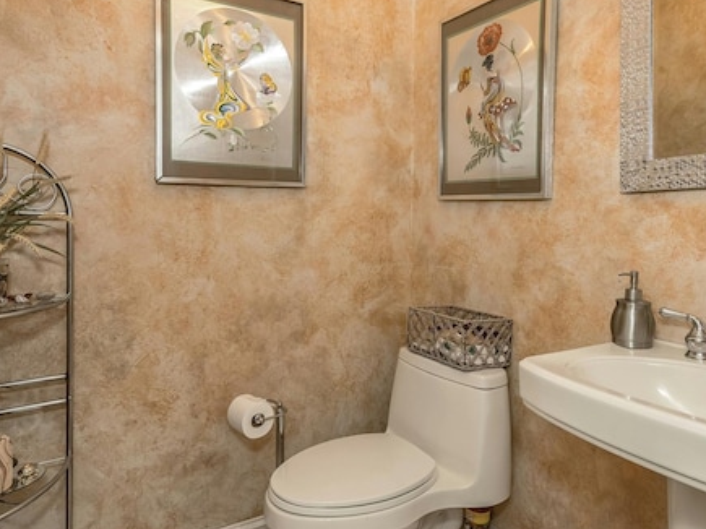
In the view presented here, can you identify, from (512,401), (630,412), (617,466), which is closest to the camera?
(630,412)

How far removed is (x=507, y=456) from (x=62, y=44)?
5.59ft

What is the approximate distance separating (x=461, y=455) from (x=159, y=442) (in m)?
0.91

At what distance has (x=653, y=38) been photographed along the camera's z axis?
1253 millimetres

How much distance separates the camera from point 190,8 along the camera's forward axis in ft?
5.26

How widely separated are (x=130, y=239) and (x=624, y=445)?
1.35 m

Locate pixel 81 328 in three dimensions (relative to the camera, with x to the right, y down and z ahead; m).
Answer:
(-0.76, 0.18, 1.50)

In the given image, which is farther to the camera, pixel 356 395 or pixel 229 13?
pixel 356 395

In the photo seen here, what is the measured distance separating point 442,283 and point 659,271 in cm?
78

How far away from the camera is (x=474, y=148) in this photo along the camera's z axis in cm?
176

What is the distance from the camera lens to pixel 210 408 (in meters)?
1.70

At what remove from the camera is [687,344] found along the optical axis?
114 centimetres

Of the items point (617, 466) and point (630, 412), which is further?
point (617, 466)

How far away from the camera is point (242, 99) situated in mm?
1698

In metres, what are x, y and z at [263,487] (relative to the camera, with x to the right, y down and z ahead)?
(-0.30, 0.76, 1.80)

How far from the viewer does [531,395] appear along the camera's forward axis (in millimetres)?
1007

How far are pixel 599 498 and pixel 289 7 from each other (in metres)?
1.75

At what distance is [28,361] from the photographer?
1439 mm

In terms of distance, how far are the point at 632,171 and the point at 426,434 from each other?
941 millimetres

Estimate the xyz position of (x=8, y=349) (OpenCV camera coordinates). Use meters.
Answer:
(-0.92, 0.23, 1.41)

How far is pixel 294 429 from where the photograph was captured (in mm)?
1841

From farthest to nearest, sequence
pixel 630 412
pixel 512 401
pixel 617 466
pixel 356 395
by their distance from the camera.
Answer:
pixel 356 395 → pixel 512 401 → pixel 617 466 → pixel 630 412
